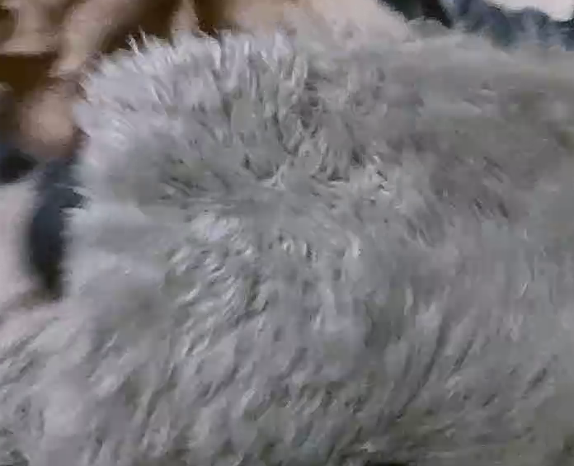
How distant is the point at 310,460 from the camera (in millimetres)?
79

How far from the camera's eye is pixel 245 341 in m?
0.08

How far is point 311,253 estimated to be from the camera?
83 millimetres

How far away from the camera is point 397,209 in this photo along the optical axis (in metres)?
0.09

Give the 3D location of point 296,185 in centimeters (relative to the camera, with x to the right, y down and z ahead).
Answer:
(0.2, -0.8, 8.6)

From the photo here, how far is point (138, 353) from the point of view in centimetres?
7.4

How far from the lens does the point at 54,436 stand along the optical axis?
6.9cm

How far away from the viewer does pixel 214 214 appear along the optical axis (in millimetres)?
82

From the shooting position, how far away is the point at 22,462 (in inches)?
2.69

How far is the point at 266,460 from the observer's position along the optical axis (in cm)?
7.7

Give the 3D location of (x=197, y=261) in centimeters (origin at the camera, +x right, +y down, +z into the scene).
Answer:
(-1.4, 0.5, 8.0)
